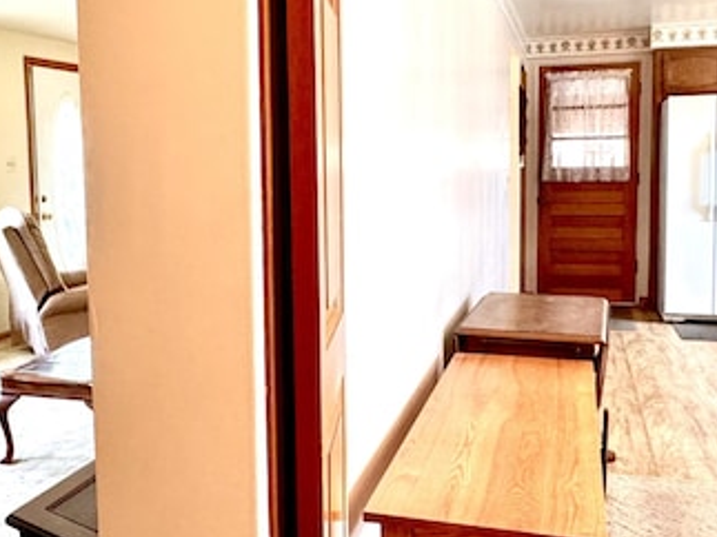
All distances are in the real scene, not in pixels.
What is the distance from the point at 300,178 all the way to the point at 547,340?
176 centimetres

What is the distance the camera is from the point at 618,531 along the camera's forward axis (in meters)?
2.81

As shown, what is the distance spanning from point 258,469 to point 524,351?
182cm

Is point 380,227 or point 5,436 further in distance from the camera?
point 5,436

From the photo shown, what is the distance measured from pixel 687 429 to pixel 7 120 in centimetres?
478

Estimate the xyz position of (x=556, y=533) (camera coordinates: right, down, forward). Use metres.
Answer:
(0.32, 0.44, 1.33)

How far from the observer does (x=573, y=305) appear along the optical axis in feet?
9.94

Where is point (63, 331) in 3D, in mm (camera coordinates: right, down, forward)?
(-1629, 347, 4094)

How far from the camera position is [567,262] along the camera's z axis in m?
6.70

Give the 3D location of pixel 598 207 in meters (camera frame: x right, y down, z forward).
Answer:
(1.99, -0.52, 6.60)

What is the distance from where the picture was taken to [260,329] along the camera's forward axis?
850 mm

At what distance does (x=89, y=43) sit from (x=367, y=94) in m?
0.80

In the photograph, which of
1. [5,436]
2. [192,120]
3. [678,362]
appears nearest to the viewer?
[192,120]

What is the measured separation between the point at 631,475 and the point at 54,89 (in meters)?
4.95

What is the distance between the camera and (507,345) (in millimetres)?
2582

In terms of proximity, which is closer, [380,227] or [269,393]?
[269,393]

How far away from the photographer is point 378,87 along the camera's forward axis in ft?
5.41

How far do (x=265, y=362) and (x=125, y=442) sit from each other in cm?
20

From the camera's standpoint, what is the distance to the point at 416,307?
2.12 metres

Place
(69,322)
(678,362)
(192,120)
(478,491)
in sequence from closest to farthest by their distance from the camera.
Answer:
(192,120) < (478,491) < (69,322) < (678,362)

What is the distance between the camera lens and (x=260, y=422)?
0.87 meters

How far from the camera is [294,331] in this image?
0.89m

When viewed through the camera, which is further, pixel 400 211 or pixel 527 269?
pixel 527 269
